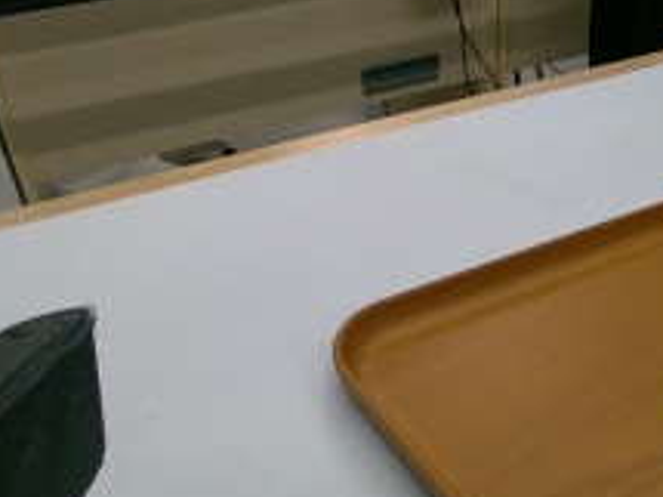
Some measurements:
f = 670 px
nearer the camera? the spot at pixel [655, 125] or the spot at pixel [658, 334]

spot at pixel [658, 334]

What's the camera's distance to the spot at pixel [411, 260] (inches)? Round it.

13

Say the depth of the spot at pixel [183, 26]. Measure in inches. Round it.

54

How far does the spot at pixel [50, 390] lie from the point of view of this shot (inches)? Round it.

3

